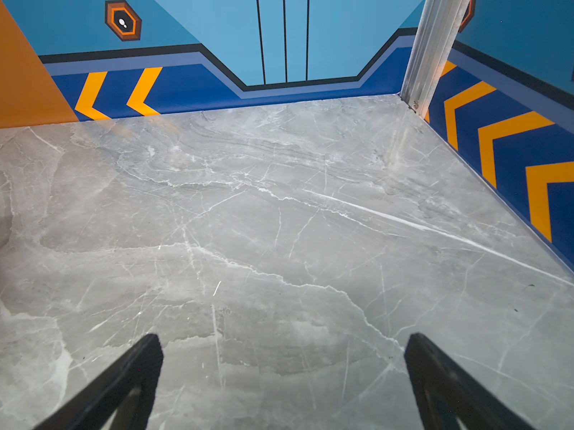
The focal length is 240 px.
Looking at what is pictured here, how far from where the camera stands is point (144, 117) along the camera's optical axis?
1.274 ft

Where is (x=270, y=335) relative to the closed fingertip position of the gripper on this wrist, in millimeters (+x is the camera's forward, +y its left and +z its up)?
(74, 12, -30)

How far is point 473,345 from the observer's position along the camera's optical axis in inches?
6.31

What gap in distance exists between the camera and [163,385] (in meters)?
0.153

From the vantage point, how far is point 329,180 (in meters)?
0.271

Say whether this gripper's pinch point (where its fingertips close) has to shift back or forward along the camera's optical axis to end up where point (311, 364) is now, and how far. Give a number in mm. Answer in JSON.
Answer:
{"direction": "forward", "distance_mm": 62}

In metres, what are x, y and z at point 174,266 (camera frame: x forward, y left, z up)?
(0.207, 0.096, -0.041)

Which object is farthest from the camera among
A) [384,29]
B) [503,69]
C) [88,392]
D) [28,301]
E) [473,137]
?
[384,29]

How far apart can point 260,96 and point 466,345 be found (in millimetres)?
434

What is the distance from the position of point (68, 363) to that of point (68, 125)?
0.372 meters

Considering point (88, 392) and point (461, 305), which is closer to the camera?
point (88, 392)

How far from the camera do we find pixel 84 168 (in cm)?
30.5

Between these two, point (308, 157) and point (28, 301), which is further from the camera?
point (308, 157)

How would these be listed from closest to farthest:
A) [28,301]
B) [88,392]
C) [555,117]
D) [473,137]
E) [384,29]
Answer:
[88,392] → [28,301] → [555,117] → [473,137] → [384,29]

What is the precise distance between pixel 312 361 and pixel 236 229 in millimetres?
124

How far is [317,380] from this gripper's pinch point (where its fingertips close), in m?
0.076

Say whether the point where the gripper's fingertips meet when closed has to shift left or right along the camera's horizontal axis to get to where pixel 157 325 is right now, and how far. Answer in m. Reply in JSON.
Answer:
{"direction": "left", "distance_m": 0.093}

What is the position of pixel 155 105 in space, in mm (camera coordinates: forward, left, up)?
(423, 232, 181)

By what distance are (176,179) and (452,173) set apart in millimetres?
318

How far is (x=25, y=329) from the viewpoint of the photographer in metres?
0.178

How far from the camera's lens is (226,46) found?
381 mm

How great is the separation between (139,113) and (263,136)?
10.08 inches

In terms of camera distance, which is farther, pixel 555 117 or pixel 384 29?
pixel 384 29

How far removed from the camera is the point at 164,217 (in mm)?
244

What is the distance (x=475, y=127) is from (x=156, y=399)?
0.466m

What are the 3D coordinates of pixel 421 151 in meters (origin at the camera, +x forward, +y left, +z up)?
(0.302, -0.170, 0.076)

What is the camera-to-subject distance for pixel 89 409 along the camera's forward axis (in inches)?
2.50
